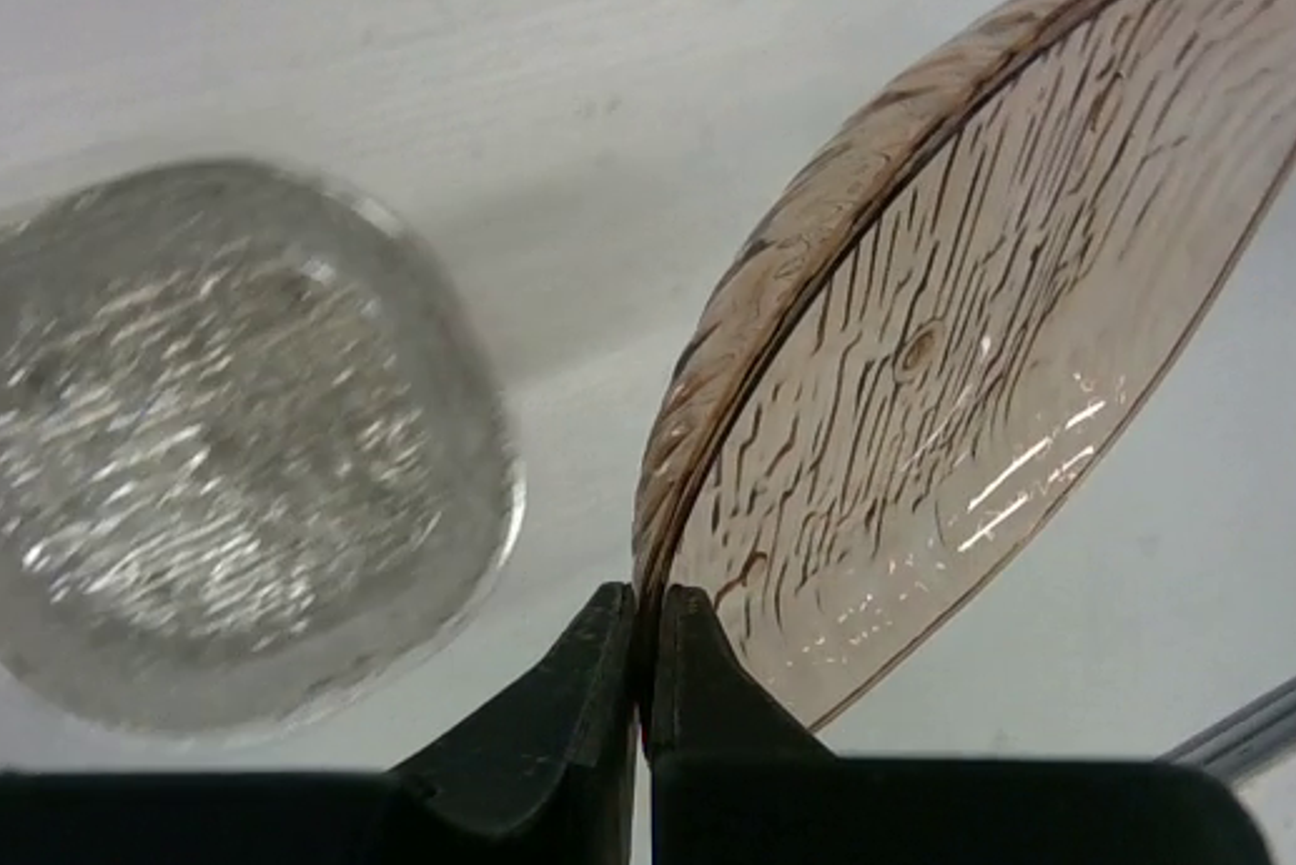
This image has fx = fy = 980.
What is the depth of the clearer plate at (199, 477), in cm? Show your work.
Real size ≈ 15.6 cm
Edges: (95, 189), (288, 719)
Size in pixels = √((288 - 95)² + (719 - 189)²) = 564 px
Depth = focal length · real size / size in pixels = 980 · 15.6 / 564 = 27.1 cm
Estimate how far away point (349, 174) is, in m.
0.262
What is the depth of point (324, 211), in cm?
26.2
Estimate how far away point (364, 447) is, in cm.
28.3
